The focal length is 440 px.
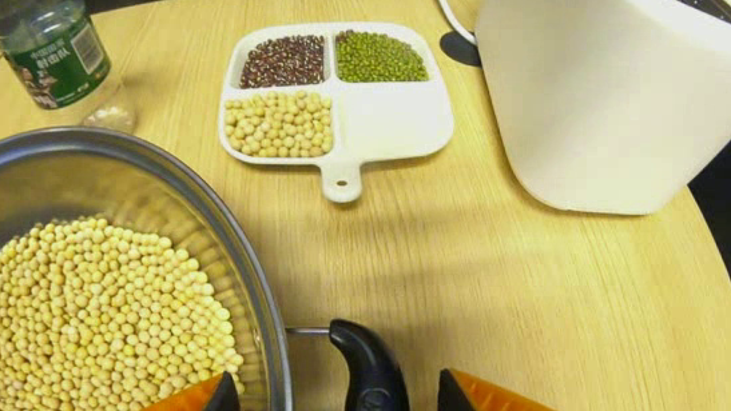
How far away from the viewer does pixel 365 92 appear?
290mm

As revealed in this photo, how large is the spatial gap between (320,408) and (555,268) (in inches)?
6.18

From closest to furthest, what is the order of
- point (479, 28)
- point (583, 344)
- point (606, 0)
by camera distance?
point (606, 0) < point (583, 344) < point (479, 28)

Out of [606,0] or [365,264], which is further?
[365,264]

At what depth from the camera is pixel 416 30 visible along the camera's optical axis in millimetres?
367

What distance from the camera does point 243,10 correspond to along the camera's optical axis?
15.16 inches

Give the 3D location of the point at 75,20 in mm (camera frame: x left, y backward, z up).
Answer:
(151, -179, 117)

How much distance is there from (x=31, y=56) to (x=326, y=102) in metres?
0.184

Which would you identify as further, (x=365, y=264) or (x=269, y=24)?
(x=269, y=24)

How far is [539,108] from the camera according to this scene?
0.223 m

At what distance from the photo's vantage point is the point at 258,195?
0.844 ft

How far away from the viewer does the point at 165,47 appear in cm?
34.9

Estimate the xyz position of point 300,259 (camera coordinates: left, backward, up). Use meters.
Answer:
(0.035, -0.235, -0.033)

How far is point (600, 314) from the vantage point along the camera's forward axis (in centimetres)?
22.3

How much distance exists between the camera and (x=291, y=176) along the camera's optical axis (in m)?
0.265

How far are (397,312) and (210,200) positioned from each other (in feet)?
0.377

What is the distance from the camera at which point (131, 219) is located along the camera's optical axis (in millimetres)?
212

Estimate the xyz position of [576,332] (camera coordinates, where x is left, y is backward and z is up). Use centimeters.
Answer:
(-12.0, -21.6, -7.7)

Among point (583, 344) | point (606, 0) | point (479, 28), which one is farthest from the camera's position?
point (479, 28)

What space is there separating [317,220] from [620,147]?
17.2cm

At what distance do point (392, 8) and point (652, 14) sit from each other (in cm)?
29.9

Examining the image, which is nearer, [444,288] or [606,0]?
[606,0]

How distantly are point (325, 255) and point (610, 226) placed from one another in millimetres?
185
